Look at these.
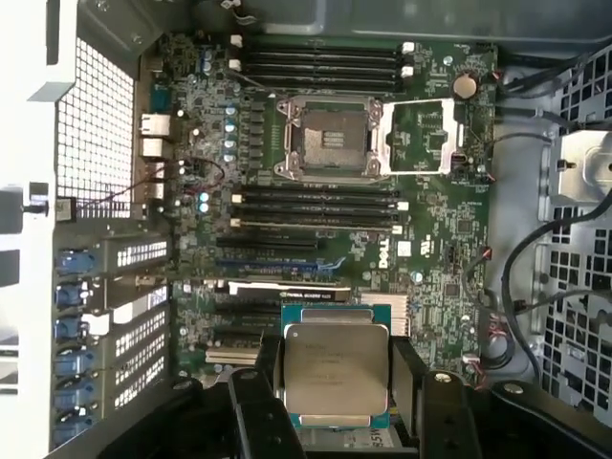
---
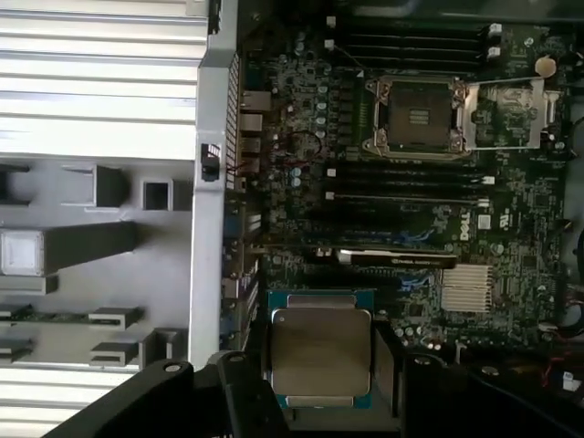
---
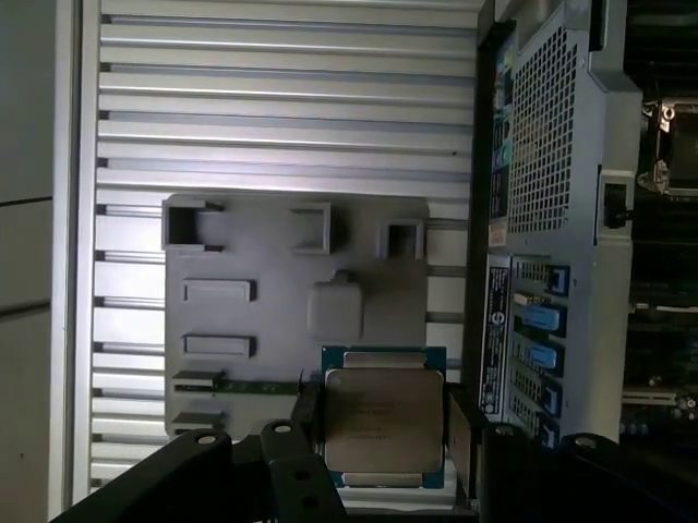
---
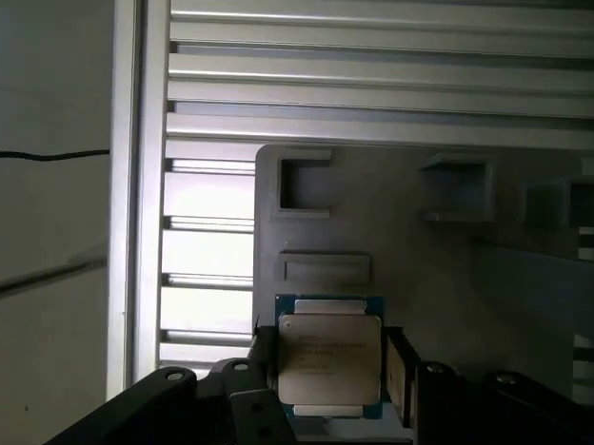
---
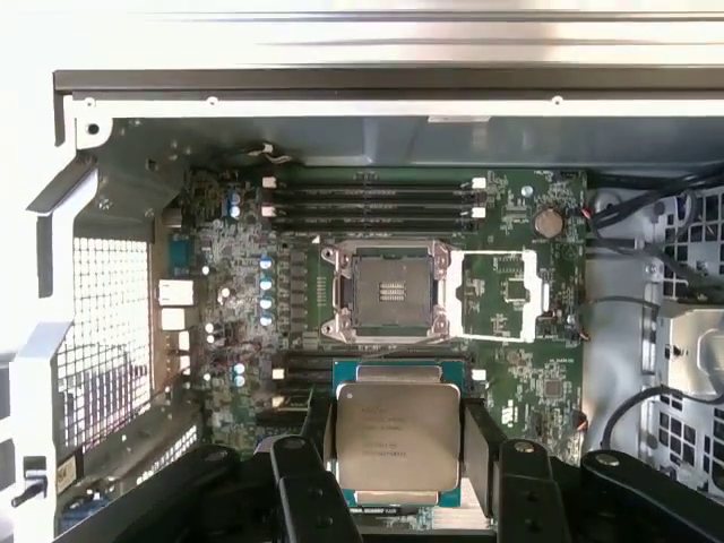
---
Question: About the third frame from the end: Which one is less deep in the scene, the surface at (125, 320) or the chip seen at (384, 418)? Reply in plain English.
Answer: Closer: the chip seen at (384, 418)

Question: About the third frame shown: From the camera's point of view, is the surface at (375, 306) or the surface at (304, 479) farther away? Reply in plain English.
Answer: I'd go with the surface at (375, 306).

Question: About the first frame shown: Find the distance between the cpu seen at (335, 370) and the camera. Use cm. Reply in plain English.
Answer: 15.5 cm or so.

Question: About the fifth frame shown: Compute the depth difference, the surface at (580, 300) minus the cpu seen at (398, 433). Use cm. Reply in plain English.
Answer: Depth difference is 17.6 cm.

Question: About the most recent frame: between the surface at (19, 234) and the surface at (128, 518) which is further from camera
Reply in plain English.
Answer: The surface at (19, 234) is the farther one.

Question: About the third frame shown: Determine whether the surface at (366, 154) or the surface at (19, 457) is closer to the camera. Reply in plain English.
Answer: The surface at (366, 154) is nearer.

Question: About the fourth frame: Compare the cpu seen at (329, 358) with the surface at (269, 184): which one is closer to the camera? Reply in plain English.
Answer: Closer: the cpu seen at (329, 358)

